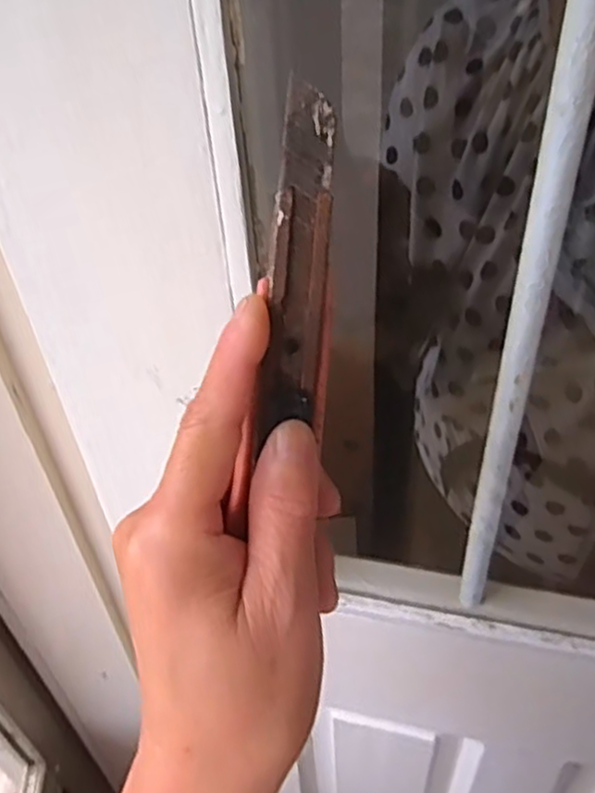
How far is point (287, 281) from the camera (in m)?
0.23
